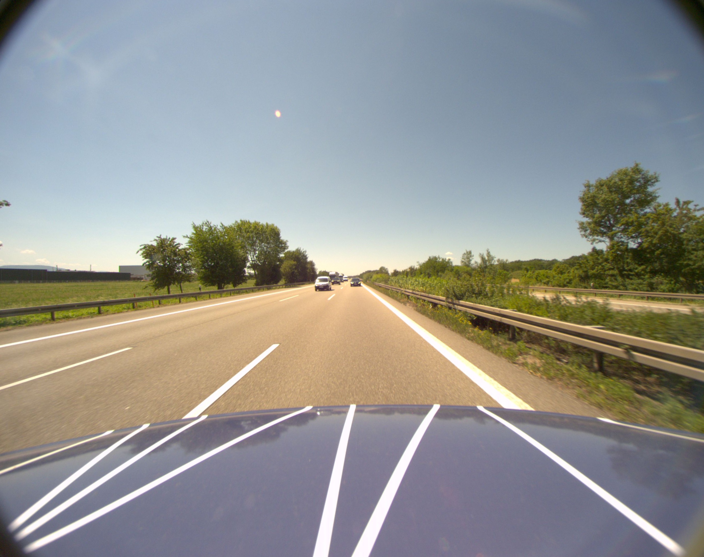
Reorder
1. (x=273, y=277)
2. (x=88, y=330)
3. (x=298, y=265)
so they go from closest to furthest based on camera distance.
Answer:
(x=88, y=330), (x=273, y=277), (x=298, y=265)

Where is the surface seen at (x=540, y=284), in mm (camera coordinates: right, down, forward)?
(26346, 503, 34772)

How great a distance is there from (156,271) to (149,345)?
24236mm

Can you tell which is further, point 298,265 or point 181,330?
point 298,265

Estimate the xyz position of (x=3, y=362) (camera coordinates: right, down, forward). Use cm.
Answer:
(-789, 183, 558)

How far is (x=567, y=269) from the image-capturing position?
3224 cm

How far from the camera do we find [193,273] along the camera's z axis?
28901 millimetres

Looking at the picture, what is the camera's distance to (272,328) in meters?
8.46

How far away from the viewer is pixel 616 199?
72.7 ft

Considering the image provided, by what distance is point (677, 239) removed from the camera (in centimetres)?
1931

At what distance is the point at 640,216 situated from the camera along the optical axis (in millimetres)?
22457

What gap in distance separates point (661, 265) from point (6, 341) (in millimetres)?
38034

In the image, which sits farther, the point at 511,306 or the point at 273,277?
the point at 273,277

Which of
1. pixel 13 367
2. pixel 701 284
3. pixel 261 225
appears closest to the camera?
pixel 13 367

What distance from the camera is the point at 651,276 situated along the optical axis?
21.1 meters

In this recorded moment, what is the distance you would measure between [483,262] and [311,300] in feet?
149

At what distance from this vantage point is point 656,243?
1958 cm

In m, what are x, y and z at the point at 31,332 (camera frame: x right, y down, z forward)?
(-11.97, 1.90, 9.20)

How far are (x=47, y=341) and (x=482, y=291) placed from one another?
13268 mm

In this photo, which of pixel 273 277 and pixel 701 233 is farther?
pixel 273 277

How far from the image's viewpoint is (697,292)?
18497 mm

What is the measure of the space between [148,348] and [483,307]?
29.0 feet

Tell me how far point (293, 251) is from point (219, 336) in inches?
2834
